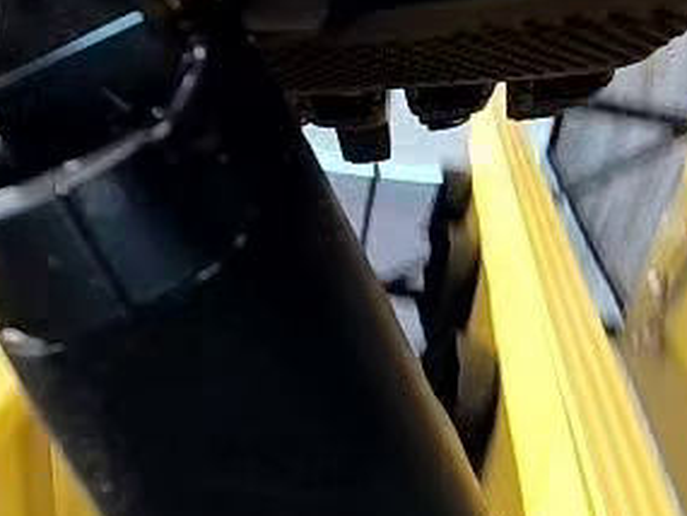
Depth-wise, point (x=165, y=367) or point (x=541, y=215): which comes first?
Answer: point (x=165, y=367)
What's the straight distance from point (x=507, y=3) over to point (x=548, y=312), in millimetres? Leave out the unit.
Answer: 575
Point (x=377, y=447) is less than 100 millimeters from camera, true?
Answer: Yes.
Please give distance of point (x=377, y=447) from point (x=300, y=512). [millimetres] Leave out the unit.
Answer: 9
